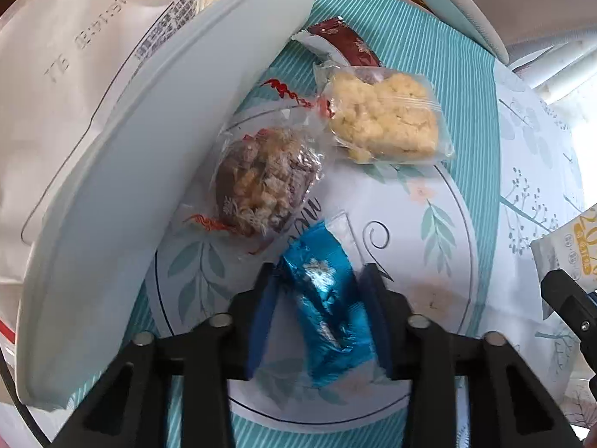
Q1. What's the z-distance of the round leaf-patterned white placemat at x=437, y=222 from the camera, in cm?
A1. about 15.6cm

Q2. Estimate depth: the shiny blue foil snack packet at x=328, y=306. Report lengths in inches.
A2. about 4.2in

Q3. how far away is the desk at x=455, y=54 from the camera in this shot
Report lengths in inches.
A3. about 8.8in

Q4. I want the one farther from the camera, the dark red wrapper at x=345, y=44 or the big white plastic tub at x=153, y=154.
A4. the dark red wrapper

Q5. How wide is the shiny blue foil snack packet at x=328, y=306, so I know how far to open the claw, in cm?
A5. about 2.8cm

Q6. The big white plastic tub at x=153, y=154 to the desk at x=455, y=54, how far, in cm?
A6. about 28.9cm

